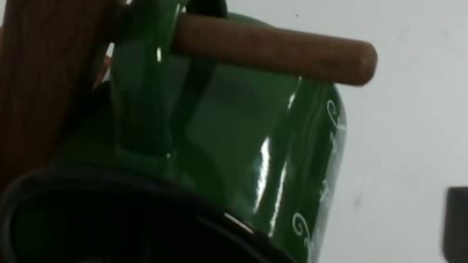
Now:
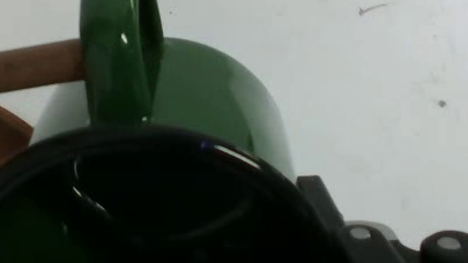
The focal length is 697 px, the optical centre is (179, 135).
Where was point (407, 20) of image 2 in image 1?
out of view
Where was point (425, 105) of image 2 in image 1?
out of view
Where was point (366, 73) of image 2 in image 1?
out of view
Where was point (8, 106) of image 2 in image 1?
hidden
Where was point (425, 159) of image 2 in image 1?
out of view
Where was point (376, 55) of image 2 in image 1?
out of view
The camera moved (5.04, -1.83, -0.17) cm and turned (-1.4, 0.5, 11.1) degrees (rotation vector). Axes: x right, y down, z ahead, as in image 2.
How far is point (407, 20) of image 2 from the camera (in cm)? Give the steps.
Match in image 1: out of view, so can't triangulate
Depth ≈ 42.5 cm
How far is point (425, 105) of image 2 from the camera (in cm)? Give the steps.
Match in image 1: out of view, so can't triangulate
Depth ≈ 39.6 cm
